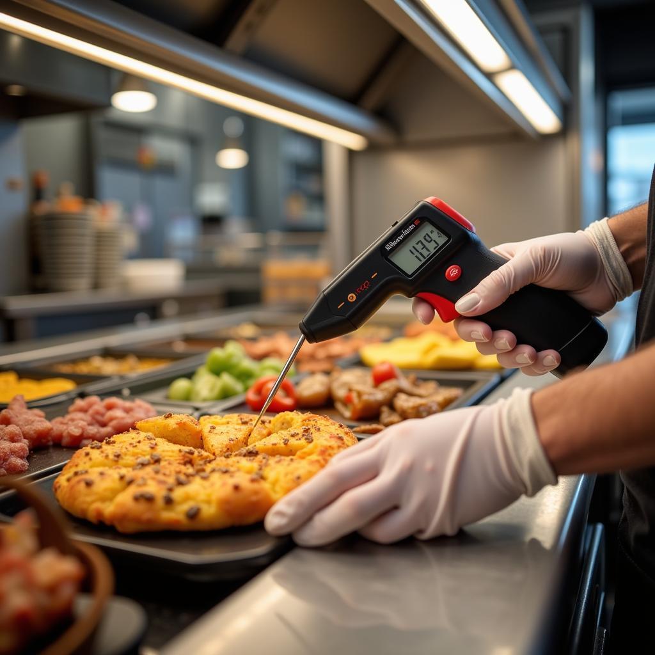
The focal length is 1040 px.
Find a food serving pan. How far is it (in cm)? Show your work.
Position in the image: (442, 377)
Edge pixels: (201, 414), (499, 380)
Apparent span = sqrt((499 - 201)^2 + (414 - 380)^2) = 300 px
Real span: about 29.3 cm
Distance = focal length * real span / apparent span = 1040 * 29.3 / 300 = 101.6 cm
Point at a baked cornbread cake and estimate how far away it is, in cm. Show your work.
Position in the image: (197, 474)
Edge pixels: (56, 496), (355, 441)
Apparent span = sqrt((355 - 56)^2 + (496 - 441)^2) = 304 px
Real span: about 19.2 cm
Distance = focal length * real span / apparent span = 1040 * 19.2 / 304 = 65.7 cm
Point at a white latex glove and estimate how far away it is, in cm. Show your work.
Position in the image: (421, 478)
Edge pixels: (266, 527), (539, 441)
Apparent span = sqrt((539 - 266)^2 + (527 - 441)^2) = 286 px
Real span: about 17.3 cm
Distance = focal length * real span / apparent span = 1040 * 17.3 / 286 = 62.9 cm
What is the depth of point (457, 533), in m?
0.643
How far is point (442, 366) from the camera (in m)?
1.133
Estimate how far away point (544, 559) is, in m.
0.611
